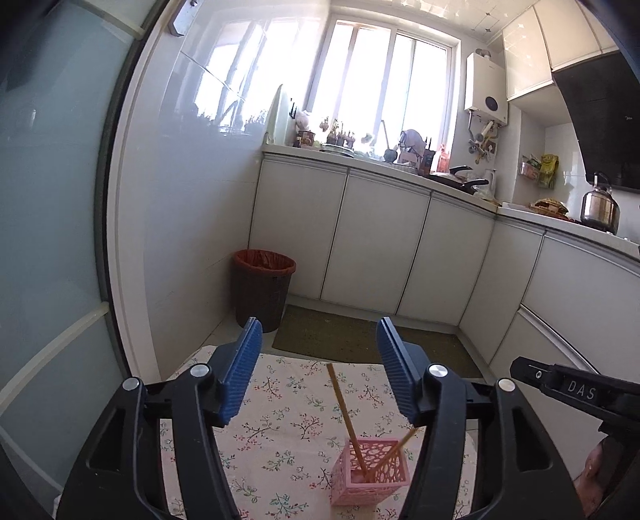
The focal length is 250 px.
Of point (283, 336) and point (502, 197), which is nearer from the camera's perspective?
point (283, 336)

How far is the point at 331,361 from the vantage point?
3.001ft

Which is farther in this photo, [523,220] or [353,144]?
[353,144]

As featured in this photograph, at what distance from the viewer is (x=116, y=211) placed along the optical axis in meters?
0.224

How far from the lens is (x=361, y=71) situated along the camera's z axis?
4.762ft

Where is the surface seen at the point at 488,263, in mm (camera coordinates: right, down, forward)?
(864, 14, 1055)

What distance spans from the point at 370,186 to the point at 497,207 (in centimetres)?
68.0

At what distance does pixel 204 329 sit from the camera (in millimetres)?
843

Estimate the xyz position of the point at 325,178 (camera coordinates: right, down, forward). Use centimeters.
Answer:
(2.1, -36.9, 106.6)

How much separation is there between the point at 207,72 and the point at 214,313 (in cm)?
85.0

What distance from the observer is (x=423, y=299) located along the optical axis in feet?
3.934

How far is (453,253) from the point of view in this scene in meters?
1.110

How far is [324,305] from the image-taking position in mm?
1259

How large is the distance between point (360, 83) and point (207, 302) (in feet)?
5.816

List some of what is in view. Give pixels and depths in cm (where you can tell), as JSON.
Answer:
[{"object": "floral tablecloth", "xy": [280, 416], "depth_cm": 36.3}, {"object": "pink lattice holder", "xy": [370, 476]}, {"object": "red liner", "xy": [272, 262]}]

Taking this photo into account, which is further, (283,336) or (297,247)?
(297,247)

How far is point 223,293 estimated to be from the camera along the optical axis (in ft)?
3.192

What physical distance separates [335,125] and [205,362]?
1.624 m
